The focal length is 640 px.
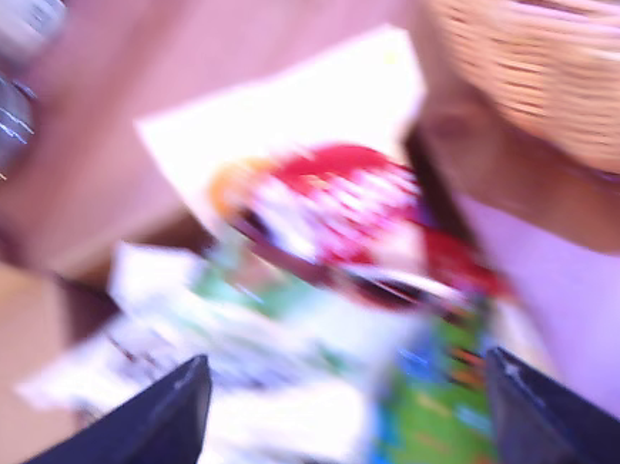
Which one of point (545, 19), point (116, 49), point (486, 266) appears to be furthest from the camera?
point (116, 49)

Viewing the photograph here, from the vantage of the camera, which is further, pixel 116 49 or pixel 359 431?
pixel 116 49

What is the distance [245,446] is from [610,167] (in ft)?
0.643

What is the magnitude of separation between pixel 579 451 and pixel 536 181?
247 mm

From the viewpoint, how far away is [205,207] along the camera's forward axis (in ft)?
0.982

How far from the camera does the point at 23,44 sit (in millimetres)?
482

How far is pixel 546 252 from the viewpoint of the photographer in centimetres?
30.4

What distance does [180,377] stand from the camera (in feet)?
0.387

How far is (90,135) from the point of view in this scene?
445mm

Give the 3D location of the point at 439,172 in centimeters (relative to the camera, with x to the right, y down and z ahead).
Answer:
(6.2, -2.8, 30.8)

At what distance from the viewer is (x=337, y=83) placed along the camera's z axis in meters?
0.268

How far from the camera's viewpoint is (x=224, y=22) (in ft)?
1.436

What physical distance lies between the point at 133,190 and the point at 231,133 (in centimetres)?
15.4

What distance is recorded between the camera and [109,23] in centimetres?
48.0

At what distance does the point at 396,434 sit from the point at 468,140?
160 millimetres

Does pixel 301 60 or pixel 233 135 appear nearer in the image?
pixel 233 135

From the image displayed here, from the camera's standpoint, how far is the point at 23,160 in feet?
1.511

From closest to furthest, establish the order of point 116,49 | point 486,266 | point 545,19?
point 545,19 → point 486,266 → point 116,49

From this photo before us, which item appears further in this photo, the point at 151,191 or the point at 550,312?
the point at 151,191

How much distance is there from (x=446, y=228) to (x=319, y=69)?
0.333 feet

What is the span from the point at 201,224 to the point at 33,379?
0.110m

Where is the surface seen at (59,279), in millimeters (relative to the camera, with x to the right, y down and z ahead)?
(-128, 24, 333)

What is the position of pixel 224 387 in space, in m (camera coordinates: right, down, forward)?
(-0.033, 0.060, 0.250)
